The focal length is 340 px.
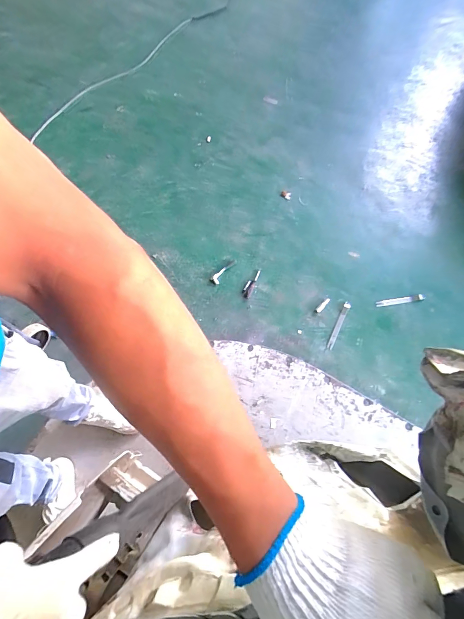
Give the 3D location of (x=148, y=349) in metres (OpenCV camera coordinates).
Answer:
(-0.046, 0.022, 0.190)

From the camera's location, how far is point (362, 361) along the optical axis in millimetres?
1426

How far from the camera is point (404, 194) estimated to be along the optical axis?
1689mm

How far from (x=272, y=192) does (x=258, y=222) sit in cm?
22.6

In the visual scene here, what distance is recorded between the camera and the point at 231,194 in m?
1.672

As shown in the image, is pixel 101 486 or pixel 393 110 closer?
pixel 101 486

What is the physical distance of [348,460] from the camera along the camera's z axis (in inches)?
24.19

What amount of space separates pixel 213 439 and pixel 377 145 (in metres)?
1.922

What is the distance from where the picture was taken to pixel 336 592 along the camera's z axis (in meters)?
0.204

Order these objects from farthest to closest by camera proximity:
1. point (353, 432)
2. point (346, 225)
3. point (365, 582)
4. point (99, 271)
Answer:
1. point (346, 225)
2. point (353, 432)
3. point (365, 582)
4. point (99, 271)

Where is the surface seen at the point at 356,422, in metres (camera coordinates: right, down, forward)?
(0.415, 0.377, 1.139)

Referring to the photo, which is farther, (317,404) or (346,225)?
(346,225)

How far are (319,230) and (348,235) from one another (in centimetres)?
13.3

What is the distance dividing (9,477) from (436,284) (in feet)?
5.275

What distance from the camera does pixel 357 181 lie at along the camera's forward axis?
1.677 m

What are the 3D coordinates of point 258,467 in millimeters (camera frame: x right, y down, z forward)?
(18, 104, 224)

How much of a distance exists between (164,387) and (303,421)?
41.34 inches

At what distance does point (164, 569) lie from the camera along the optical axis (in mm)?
442

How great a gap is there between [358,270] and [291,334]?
0.435m

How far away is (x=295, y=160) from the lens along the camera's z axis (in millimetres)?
1687

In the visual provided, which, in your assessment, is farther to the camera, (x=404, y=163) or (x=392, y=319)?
(x=404, y=163)

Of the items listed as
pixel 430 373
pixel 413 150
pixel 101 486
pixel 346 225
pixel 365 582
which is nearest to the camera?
pixel 365 582

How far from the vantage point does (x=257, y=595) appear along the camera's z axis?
0.215 m
